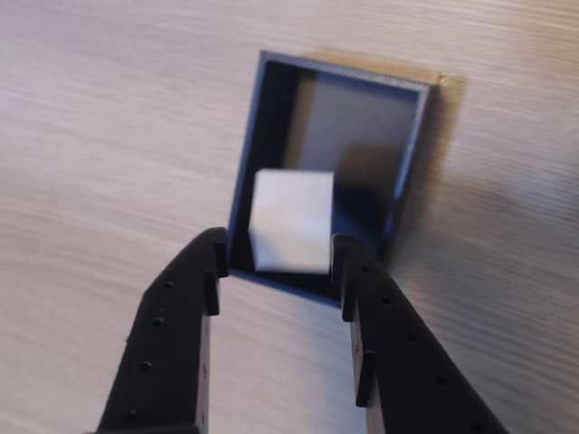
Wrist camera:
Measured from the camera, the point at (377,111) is 134 mm away.
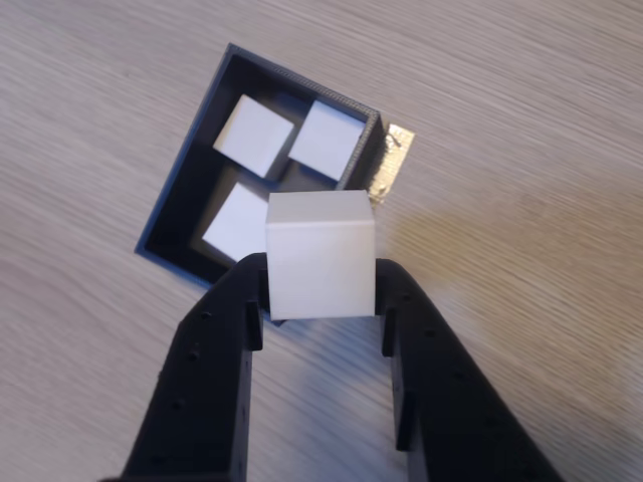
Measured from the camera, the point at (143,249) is 166 mm away.
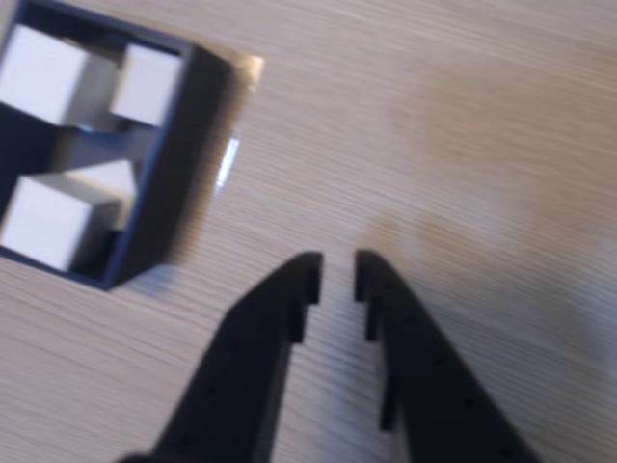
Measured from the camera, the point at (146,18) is 162 mm away.
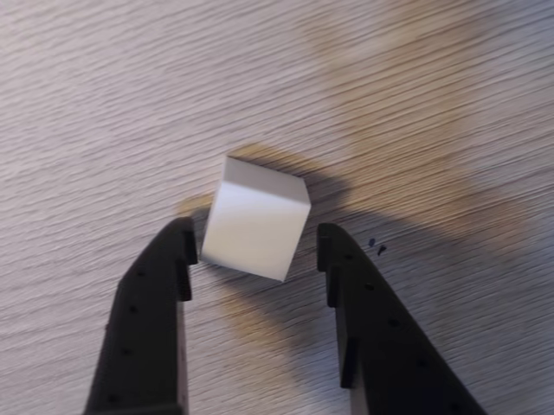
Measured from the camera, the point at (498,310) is 147 mm away.
